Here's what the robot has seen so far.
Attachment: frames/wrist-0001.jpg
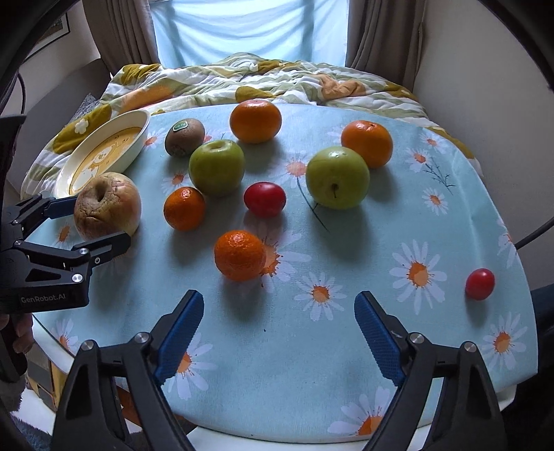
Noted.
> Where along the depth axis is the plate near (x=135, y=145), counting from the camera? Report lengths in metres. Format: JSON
{"estimate_m": 0.206}
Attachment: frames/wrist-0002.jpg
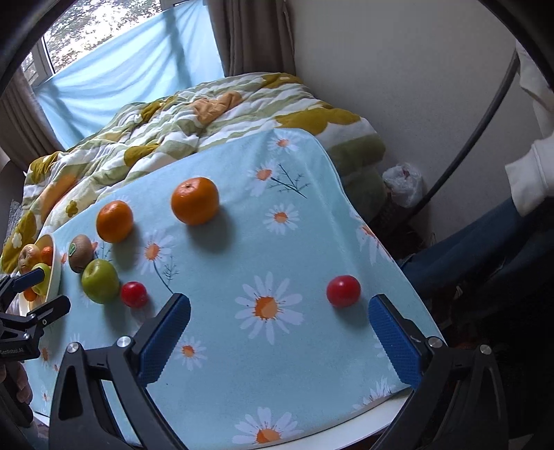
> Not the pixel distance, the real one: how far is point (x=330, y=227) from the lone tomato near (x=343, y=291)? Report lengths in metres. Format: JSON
{"estimate_m": 0.084}
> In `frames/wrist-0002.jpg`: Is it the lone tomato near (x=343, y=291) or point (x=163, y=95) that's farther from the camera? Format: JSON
{"estimate": "point (x=163, y=95)"}
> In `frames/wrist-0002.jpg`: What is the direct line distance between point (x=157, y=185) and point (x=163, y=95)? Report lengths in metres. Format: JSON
{"estimate_m": 1.298}
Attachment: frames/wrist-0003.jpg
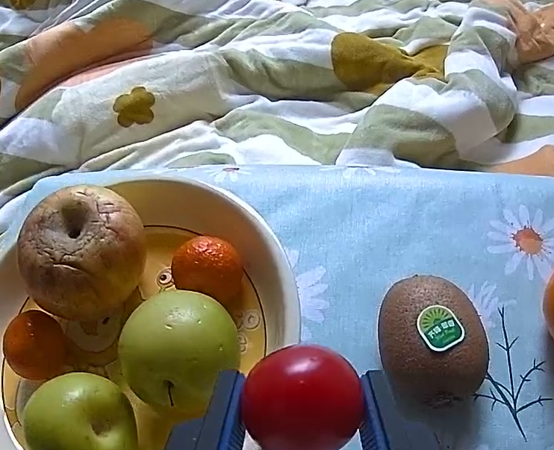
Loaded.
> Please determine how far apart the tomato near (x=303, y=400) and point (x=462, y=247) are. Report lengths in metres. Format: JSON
{"estimate_m": 0.182}
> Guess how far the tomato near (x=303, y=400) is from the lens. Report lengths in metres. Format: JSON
{"estimate_m": 0.096}
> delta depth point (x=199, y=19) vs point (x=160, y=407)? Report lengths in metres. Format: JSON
{"estimate_m": 0.601}
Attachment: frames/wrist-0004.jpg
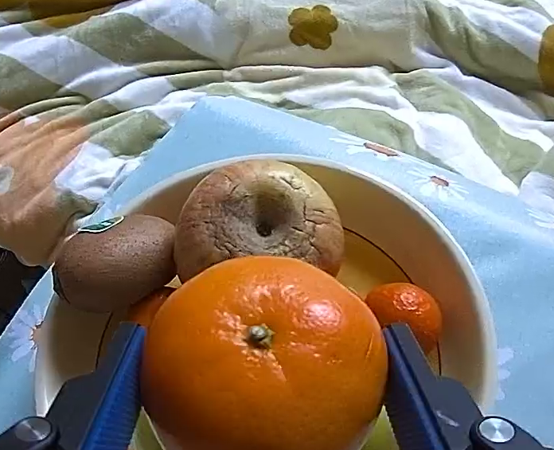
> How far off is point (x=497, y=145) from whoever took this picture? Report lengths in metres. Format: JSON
{"estimate_m": 0.491}
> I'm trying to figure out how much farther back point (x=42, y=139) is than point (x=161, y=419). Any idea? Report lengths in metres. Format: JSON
{"estimate_m": 0.507}
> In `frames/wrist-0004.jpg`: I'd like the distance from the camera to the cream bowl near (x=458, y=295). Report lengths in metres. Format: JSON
{"estimate_m": 0.198}
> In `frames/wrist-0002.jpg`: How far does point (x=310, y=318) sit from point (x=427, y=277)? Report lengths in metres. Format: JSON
{"estimate_m": 0.267}
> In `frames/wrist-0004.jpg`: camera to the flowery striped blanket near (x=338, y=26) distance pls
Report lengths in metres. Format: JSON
{"estimate_m": 0.589}
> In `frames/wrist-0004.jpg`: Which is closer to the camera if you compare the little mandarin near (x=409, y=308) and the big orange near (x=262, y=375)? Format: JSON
{"estimate": "big orange"}
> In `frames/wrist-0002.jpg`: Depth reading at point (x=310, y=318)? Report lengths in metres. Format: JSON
{"estimate_m": 0.186}
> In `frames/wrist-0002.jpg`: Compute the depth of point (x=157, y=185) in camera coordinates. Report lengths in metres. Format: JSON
{"estimate_m": 0.288}
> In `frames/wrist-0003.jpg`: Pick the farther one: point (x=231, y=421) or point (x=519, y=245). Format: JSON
{"estimate": "point (x=519, y=245)"}
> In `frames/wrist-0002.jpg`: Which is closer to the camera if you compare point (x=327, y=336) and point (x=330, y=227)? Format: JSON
{"estimate": "point (x=327, y=336)"}
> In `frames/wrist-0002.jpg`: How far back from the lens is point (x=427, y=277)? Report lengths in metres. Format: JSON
{"estimate_m": 0.305}
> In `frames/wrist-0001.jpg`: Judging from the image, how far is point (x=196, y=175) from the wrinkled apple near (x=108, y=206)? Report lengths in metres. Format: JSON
{"estimate_m": 0.082}
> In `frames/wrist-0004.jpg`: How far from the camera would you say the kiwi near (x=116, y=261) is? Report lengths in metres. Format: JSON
{"estimate_m": 0.195}
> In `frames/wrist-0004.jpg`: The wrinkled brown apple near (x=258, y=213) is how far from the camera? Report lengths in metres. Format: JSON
{"estimate_m": 0.195}
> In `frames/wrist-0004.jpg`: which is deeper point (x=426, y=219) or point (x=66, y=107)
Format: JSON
{"estimate": "point (x=66, y=107)"}
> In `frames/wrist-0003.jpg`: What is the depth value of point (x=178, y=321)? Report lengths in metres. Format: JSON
{"estimate_m": 0.181}
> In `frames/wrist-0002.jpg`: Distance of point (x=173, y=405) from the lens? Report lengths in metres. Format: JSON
{"estimate_m": 0.143}
